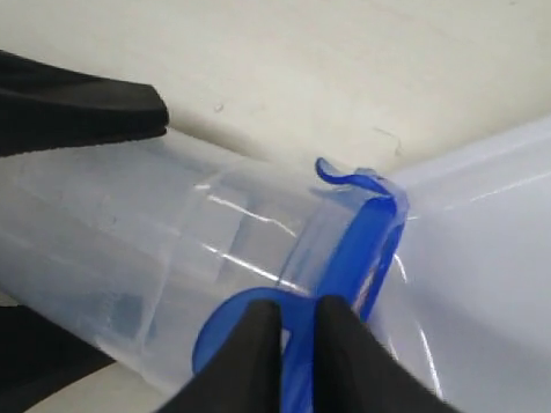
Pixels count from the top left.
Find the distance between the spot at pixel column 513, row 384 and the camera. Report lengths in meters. about 0.191 meters
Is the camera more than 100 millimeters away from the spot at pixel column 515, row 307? yes
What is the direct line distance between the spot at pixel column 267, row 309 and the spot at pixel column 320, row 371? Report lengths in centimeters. about 1.5 centimeters
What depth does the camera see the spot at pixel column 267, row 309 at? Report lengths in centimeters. about 10.9 centimeters
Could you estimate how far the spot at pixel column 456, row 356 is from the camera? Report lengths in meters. about 0.195 meters
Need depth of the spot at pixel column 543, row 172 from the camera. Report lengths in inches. about 7.3 inches
